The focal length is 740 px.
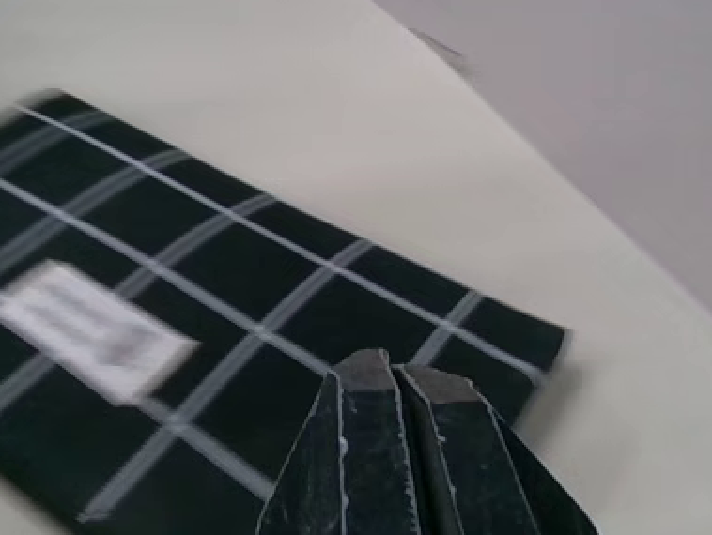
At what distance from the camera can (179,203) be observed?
0.249 m

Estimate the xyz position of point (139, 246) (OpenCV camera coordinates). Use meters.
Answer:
(-0.068, -0.006, 0.232)

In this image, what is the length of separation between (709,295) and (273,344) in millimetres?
169

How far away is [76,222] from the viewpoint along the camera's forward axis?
0.779 feet

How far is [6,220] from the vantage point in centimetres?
23.6

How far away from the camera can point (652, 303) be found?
26.8 cm

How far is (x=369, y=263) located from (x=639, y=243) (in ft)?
0.395

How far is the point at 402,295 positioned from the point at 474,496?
167 mm

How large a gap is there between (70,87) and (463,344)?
0.643 feet

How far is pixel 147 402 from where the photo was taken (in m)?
0.191

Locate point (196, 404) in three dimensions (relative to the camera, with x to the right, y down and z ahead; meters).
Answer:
(-0.041, 0.036, 0.191)

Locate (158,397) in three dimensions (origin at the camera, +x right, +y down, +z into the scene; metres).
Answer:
(-0.052, 0.034, 0.193)

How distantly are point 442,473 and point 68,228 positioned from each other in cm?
19.8

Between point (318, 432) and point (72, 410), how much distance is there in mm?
137

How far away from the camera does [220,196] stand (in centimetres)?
25.4

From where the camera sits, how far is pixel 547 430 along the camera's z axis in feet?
0.708

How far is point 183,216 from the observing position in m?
0.244

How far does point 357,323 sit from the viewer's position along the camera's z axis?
21.8 centimetres

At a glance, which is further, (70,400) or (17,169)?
(17,169)
